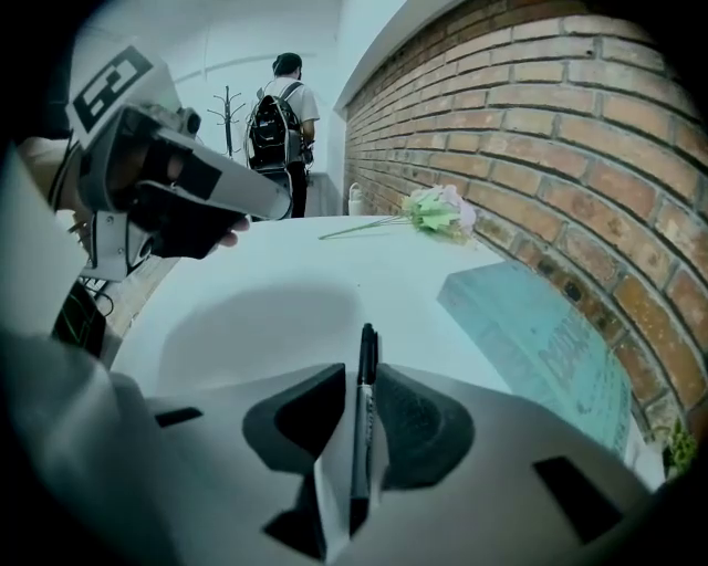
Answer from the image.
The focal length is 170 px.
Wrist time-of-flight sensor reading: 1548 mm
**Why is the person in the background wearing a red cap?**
The person's cap is dark, not red.

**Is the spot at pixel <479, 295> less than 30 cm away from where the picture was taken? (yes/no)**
Yes.

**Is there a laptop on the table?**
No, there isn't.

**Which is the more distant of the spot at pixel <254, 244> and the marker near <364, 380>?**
spot at pixel <254, 244>

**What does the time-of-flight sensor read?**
The time-of-flight sensor reads 1548 mm.

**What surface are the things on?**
They are on a white tabletop.

